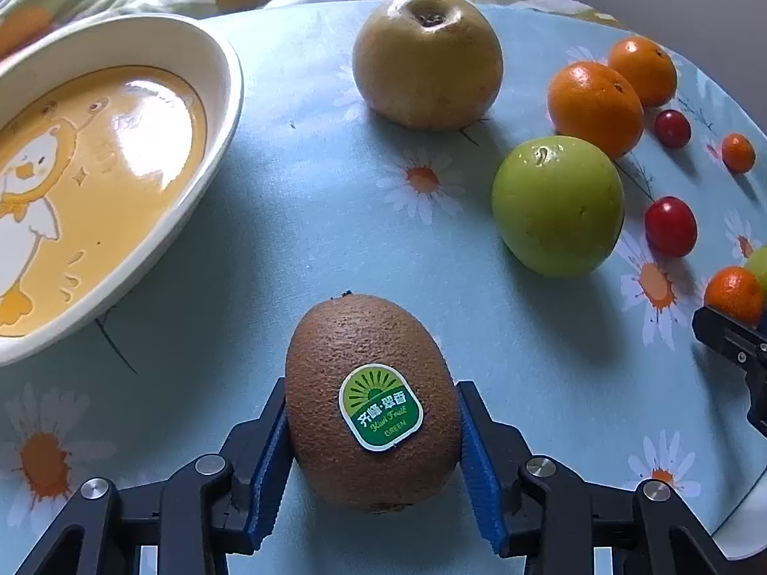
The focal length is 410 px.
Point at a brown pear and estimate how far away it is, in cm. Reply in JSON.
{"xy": [428, 63], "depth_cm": 14.7}
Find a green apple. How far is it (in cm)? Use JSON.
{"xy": [559, 205], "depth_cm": 12.5}
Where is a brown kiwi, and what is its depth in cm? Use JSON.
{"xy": [374, 397], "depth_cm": 9.2}
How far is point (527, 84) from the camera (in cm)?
22.1
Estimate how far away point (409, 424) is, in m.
0.091
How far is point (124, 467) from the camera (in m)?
0.109
